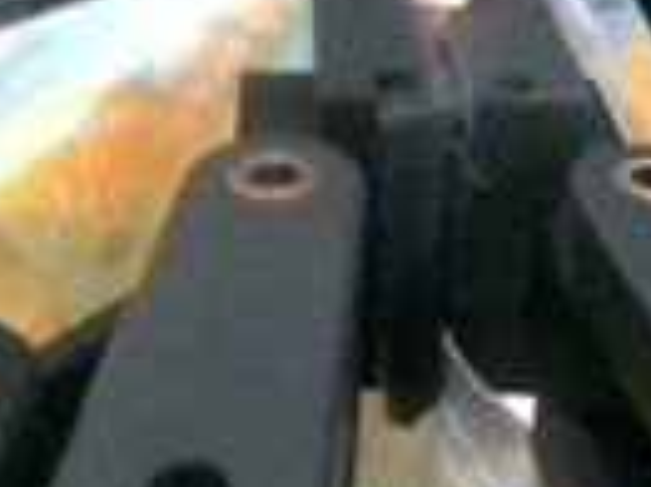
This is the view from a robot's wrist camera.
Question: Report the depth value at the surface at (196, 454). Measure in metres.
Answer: Roughly 0.059 m.

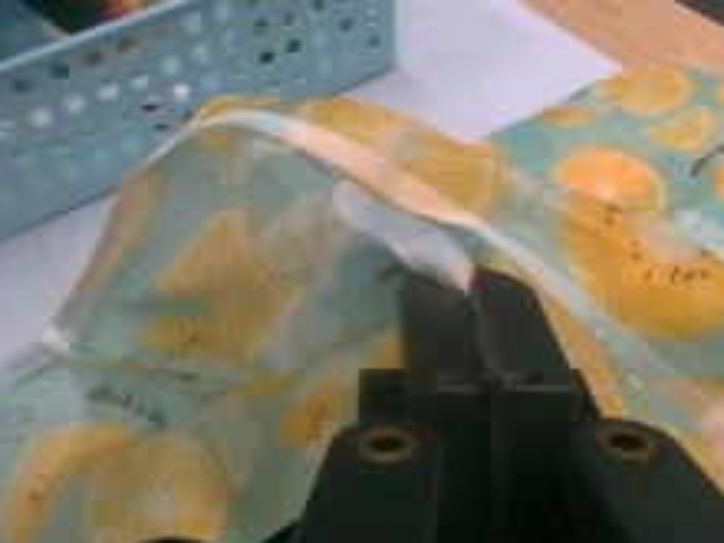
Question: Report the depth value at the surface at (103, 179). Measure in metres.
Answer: Roughly 0.344 m.

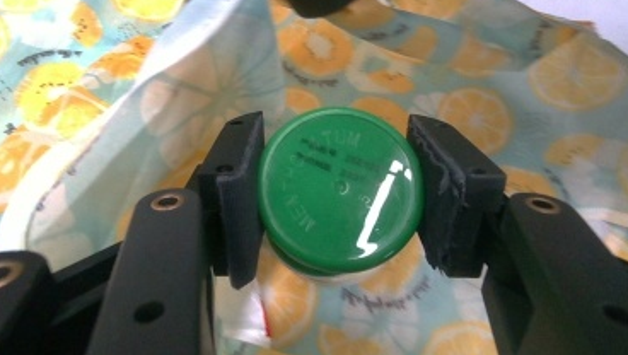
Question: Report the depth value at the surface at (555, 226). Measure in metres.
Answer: Roughly 0.069 m.

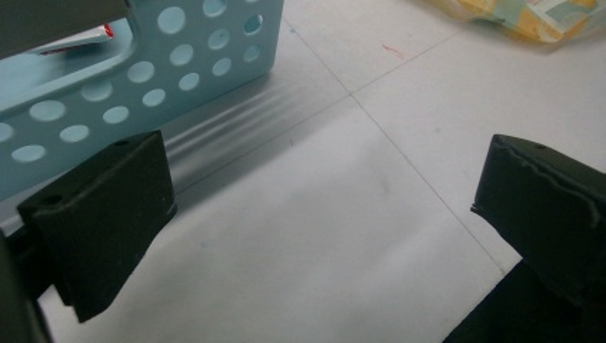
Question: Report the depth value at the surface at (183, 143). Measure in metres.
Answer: Roughly 0.139 m.

